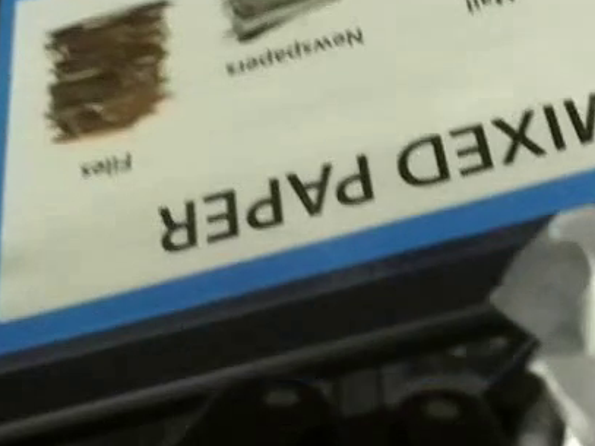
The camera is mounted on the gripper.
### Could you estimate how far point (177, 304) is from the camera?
32.9 centimetres.

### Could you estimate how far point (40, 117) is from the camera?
38.9 centimetres.

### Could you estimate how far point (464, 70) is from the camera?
34.6 centimetres.

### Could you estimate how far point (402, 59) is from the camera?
35.7 centimetres.

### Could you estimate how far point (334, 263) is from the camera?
32.1 centimetres.

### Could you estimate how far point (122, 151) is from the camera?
36.9 centimetres.

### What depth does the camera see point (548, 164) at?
31.8 centimetres.

